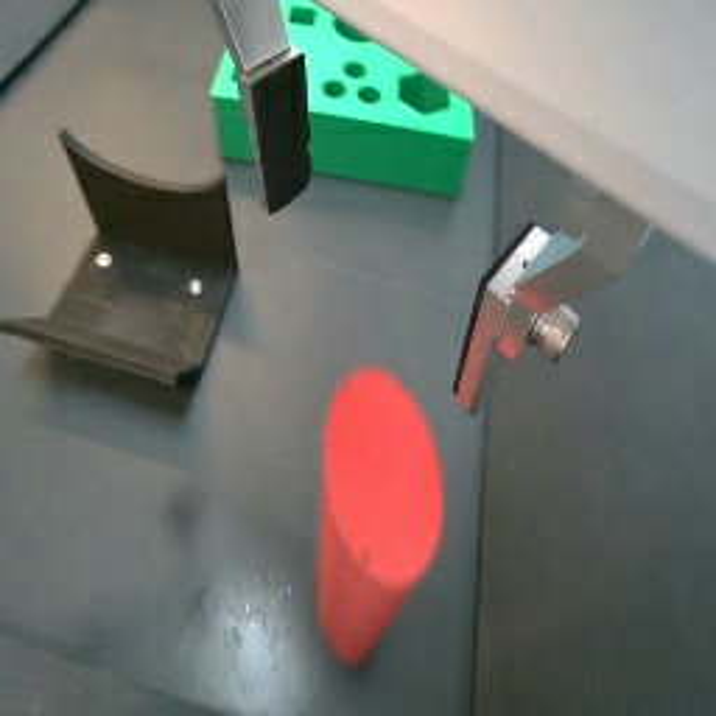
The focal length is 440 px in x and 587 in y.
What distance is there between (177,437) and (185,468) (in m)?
0.02

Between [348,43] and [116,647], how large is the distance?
41.8 centimetres

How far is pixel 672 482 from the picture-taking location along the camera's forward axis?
0.21 m

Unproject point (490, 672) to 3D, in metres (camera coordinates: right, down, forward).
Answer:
(0.076, 0.128, 0.234)

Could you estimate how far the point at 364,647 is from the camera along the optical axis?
0.20 meters

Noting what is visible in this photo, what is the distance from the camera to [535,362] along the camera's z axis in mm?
301

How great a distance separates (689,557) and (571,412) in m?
0.08

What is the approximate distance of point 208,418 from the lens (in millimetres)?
303

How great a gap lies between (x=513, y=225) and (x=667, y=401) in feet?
0.60

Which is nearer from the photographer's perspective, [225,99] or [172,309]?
[172,309]

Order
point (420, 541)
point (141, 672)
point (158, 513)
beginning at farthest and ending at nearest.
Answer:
point (158, 513) > point (141, 672) > point (420, 541)

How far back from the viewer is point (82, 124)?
1.381 feet

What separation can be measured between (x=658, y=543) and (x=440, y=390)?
152 millimetres

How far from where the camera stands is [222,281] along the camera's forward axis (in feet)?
1.13

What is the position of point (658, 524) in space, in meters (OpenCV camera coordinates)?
(0.149, 0.060, 0.209)

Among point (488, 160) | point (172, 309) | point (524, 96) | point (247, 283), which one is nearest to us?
point (524, 96)

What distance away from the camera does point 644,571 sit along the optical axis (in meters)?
0.20

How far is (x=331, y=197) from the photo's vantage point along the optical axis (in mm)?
404

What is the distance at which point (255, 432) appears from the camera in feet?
0.99

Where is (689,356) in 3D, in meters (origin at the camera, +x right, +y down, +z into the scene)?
(0.182, -0.001, 0.231)

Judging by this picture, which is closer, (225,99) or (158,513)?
(158,513)

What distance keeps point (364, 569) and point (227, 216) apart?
0.25 metres

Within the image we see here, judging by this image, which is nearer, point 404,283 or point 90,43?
point 404,283
